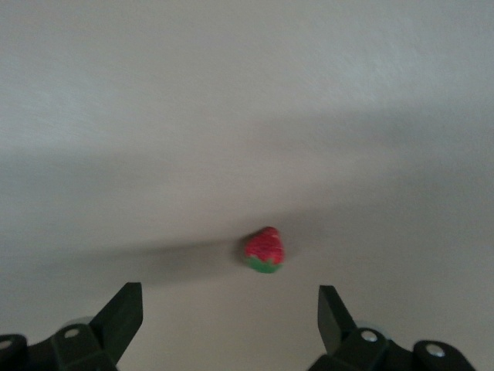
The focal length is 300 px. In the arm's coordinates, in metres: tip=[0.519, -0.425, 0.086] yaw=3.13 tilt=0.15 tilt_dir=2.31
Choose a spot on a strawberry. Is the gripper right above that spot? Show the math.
Strawberry: pixel (265, 251)
Where the gripper would land: (226, 242)
Gap right in the picture ≈ 0.029 m
Gap up in the picture ≈ -0.001 m
Picture right, in the arm's axes = (cos(yaw), sin(yaw)) = (cos(3.13), sin(3.13)) = (-1.000, 0.012)
Picture up, in the arm's axes = (-sin(yaw), cos(yaw)) = (-0.012, -1.000)
Move = gap right × picture right + gap up × picture up = 0.029 × (-1.000, 0.012) + (-0.001) × (-0.012, -1.000) = (-0.029, 0.001) m
Target = tip + move = (0.519, -0.425) + (-0.029, 0.001) = (0.490, -0.424) m
Distance to move = √((-0.029)² + 0.001²) = 0.029 m
Lined up (within 0.02 m)? 0.029 ≥ 0.02, so no
